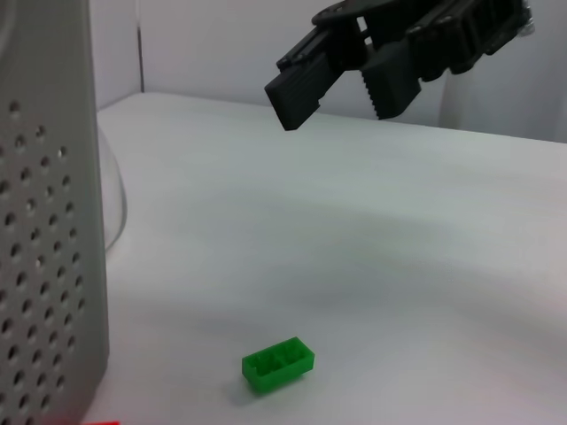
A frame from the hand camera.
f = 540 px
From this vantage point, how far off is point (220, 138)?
Approx. 57.5 cm.
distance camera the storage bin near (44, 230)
Approx. 17.4 cm.
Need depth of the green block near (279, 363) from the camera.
Approx. 25.2 cm.
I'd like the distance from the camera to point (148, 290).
Approx. 31.9 cm.
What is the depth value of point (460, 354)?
Approx. 28.2 cm.
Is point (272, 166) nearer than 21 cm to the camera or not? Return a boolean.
False
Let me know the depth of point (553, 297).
Approx. 33.3 cm.
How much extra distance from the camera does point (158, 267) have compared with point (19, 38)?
Approx. 19.7 cm.
